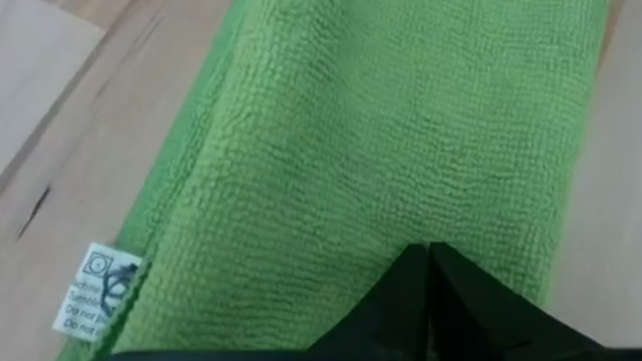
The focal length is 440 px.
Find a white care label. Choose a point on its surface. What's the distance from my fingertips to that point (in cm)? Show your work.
Where the fingertips would meet: at (425, 264), depth ~ 11.0 cm
White care label: at (96, 287), depth ~ 9.9 cm
Forward = object depth - fingertip depth = 9.9 - 11.0 = -1.1 cm
Right of the fingertips ~ -7.6 cm
Down from the fingertips ~ 0.4 cm
Distance = sqrt(forward**2 + right**2 + down**2) = sqrt((-1.1)**2 + (-7.6)**2 + 0.4**2) = 7.7 cm
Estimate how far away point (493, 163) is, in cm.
11.2
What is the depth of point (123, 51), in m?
0.113
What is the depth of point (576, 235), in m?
0.112
